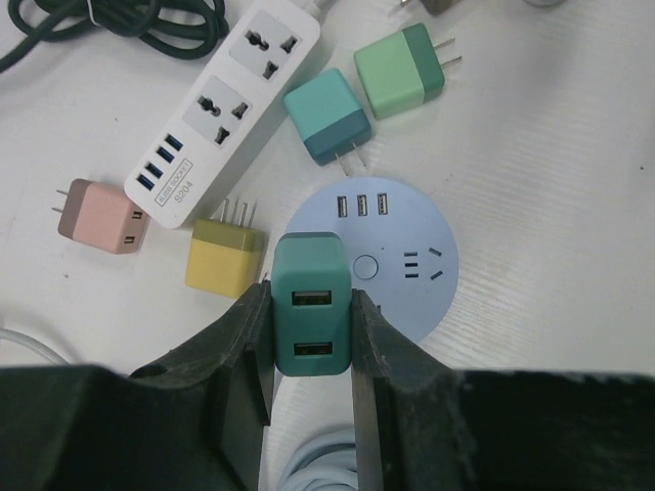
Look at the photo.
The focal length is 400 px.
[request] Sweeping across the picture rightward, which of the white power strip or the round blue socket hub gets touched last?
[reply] the round blue socket hub
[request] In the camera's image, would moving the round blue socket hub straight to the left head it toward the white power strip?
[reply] yes
